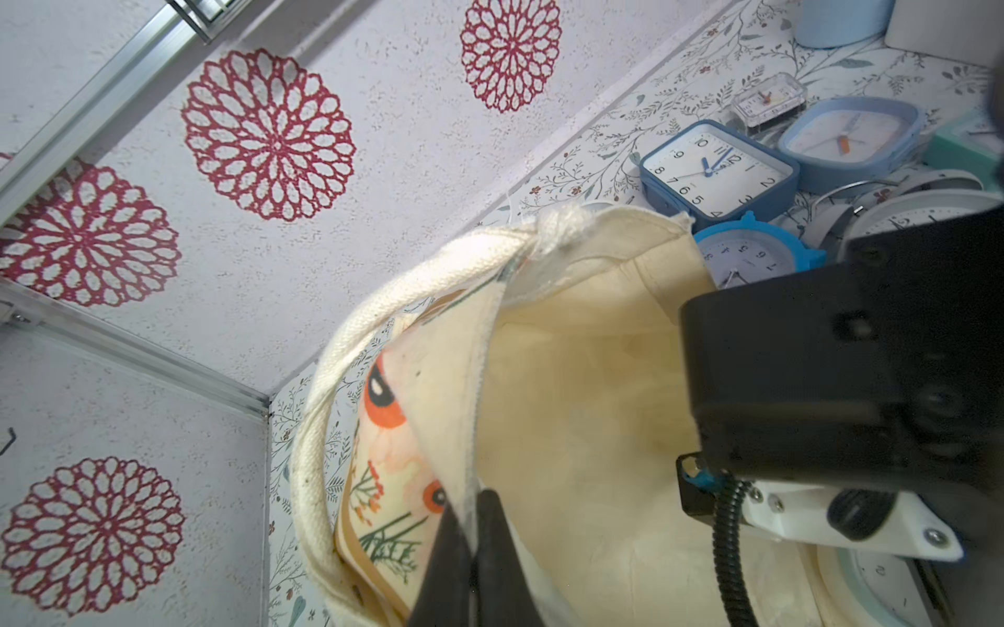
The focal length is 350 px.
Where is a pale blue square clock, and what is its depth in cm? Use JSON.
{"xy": [712, 175], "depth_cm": 39.7}
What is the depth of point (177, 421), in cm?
55.4
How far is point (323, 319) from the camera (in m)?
0.651
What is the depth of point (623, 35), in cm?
56.7
